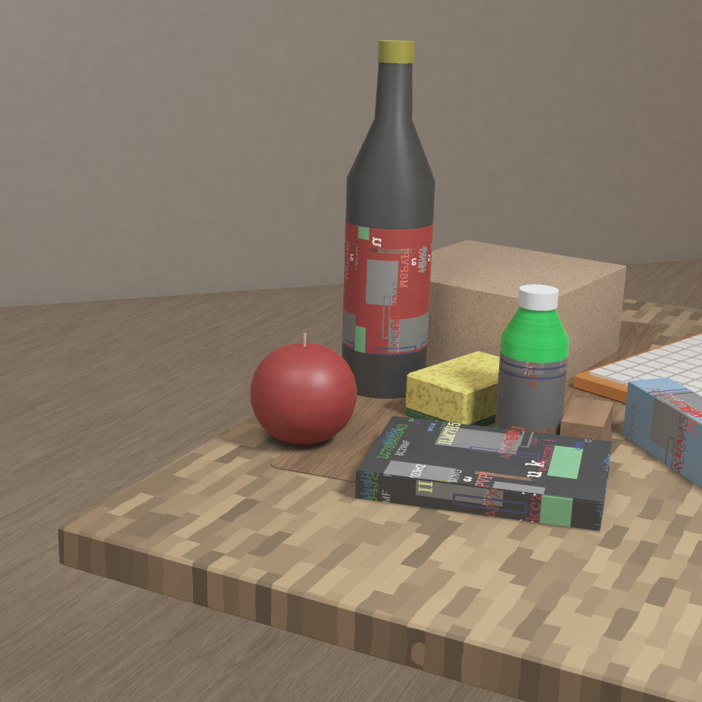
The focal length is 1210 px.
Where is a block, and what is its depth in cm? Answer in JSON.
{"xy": [587, 419], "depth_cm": 94.2}
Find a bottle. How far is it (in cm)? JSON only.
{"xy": [533, 364], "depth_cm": 91.9}
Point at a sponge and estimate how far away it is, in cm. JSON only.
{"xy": [455, 390], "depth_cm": 97.1}
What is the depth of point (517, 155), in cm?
479.1
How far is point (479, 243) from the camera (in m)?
1.263
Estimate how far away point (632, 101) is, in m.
4.916
